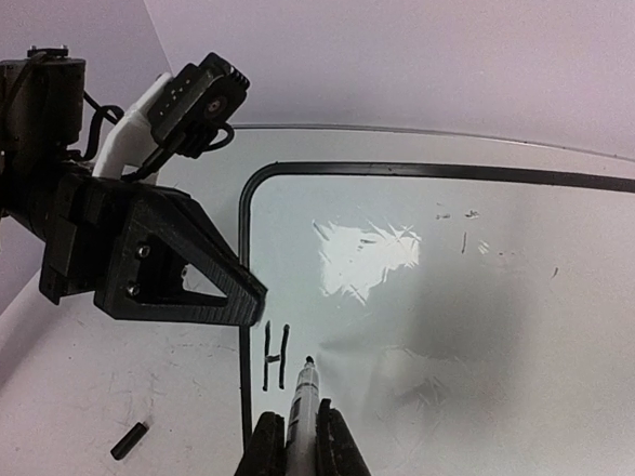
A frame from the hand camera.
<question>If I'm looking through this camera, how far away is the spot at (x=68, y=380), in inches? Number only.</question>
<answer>13.1</answer>
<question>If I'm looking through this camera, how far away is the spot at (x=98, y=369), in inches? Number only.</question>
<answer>13.3</answer>
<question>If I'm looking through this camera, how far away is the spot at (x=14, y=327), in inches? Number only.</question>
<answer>16.3</answer>
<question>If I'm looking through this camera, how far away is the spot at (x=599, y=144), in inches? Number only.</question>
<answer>17.6</answer>
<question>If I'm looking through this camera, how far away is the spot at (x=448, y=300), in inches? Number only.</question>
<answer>5.8</answer>
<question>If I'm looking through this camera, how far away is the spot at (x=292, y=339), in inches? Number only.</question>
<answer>6.8</answer>
